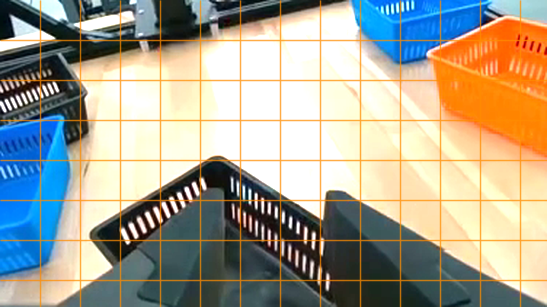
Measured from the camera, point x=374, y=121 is 46.9 cm away.
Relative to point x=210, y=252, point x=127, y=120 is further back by 45.1 cm.
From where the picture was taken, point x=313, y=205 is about 38.4 cm away.
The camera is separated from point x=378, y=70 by 55.0 cm.
